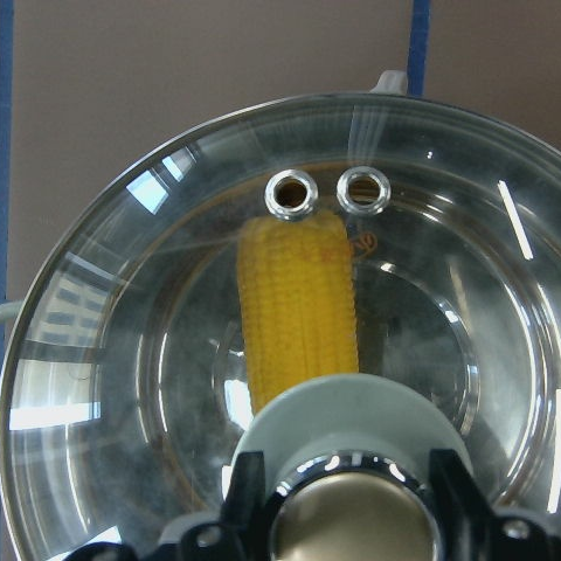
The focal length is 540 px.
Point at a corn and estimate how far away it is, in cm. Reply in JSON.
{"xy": [293, 263], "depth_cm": 22.3}
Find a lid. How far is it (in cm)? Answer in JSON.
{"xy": [514, 298], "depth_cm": 24.1}
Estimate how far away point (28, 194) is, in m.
0.326
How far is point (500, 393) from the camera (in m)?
0.257
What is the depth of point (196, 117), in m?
0.315
